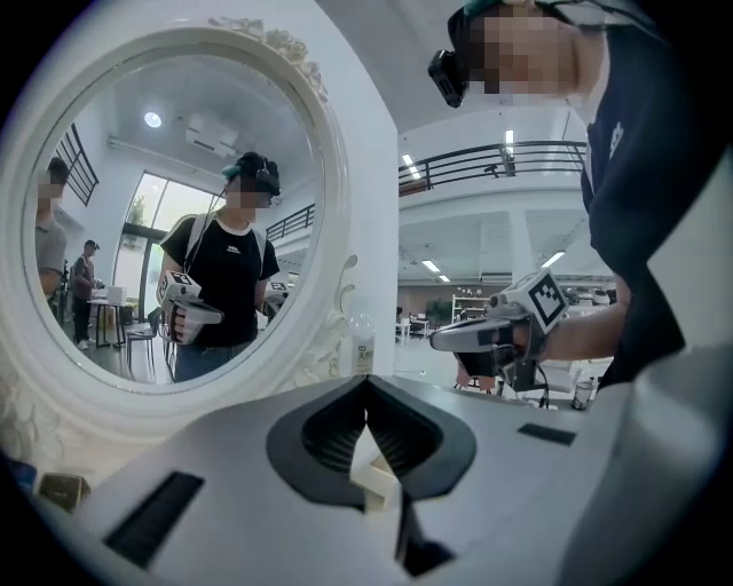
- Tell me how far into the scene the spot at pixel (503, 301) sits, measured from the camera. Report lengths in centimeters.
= 21.9
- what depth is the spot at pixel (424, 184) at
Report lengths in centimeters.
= 254.7
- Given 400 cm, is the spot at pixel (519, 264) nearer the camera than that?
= Yes
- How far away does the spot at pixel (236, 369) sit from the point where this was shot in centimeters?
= 18.3
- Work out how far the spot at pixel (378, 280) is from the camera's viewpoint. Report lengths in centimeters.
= 53.3
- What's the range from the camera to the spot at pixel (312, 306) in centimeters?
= 26.7
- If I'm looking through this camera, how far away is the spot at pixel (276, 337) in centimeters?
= 22.8
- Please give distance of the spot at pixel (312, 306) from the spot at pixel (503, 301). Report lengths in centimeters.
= 29.5
